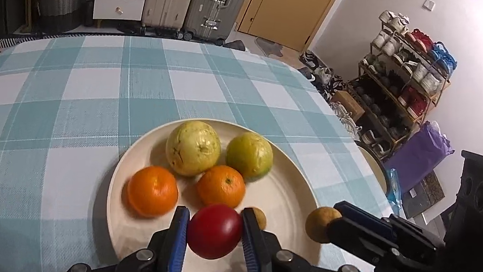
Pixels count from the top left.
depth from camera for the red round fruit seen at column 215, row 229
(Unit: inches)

It's roughly 4 in from the lens.

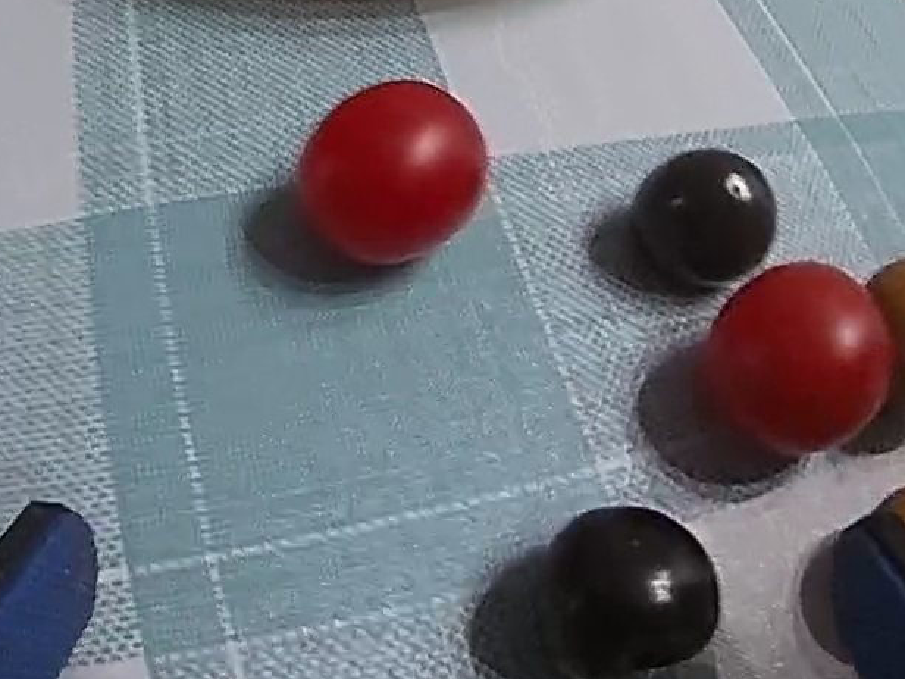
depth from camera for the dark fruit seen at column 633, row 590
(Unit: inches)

It's roughly 4 in from the lens.

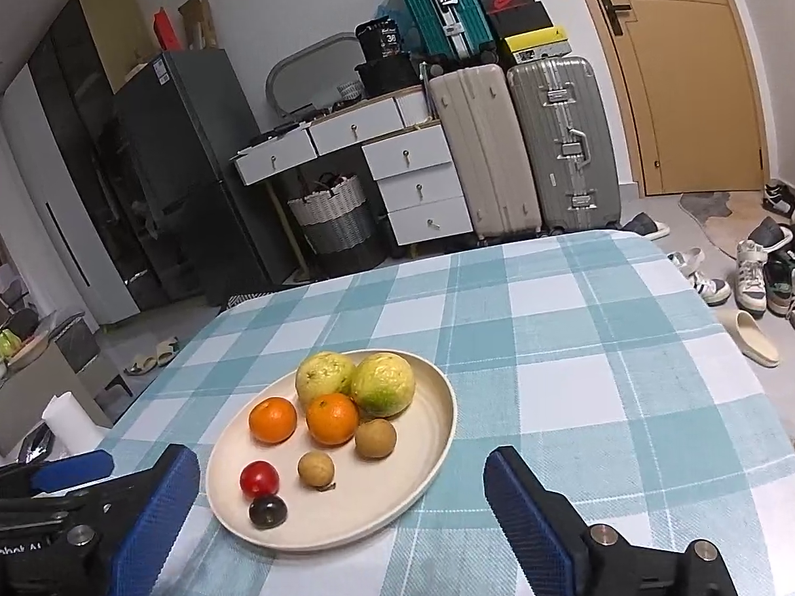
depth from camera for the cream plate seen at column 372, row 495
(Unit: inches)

It's roughly 10 in from the lens.

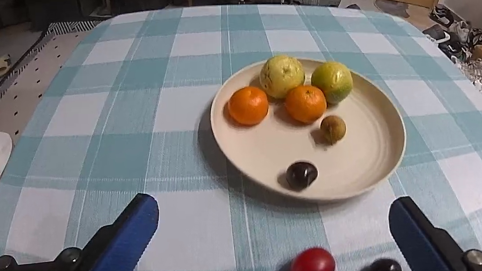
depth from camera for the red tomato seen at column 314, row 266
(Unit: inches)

It's roughly 7 in from the lens.

